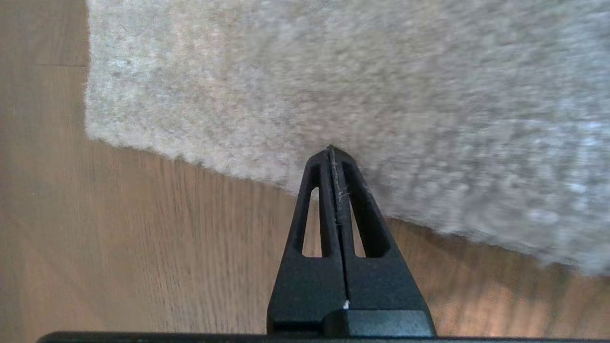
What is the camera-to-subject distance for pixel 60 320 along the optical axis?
0.280 metres

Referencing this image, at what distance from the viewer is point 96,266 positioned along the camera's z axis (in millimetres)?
263

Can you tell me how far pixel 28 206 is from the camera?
0.300 meters

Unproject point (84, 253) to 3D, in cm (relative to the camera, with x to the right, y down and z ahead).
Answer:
(-19.5, 7.0, 26.9)

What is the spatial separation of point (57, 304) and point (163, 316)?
138 millimetres

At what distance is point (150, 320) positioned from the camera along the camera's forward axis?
229 mm

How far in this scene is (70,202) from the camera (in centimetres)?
27.5

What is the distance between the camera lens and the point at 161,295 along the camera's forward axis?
227 mm

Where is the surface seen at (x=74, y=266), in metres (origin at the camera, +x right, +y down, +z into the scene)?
(-0.209, 0.083, 0.276)

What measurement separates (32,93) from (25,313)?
219 mm

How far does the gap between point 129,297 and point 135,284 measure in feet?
0.047

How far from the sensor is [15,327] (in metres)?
0.325

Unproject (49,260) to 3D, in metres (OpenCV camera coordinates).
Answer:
(-0.240, 0.081, 0.286)

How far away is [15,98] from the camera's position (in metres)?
0.295

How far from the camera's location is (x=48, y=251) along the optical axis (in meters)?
0.287
